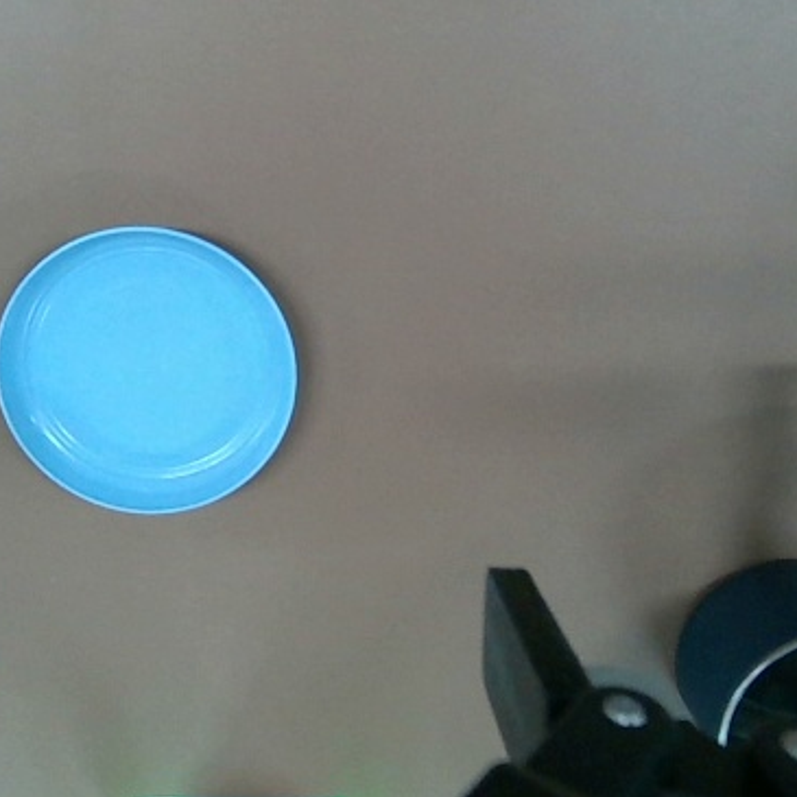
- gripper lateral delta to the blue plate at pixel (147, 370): 3.5in left
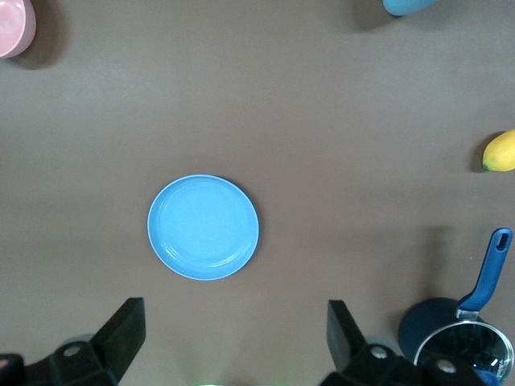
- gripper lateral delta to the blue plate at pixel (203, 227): 3.5in left
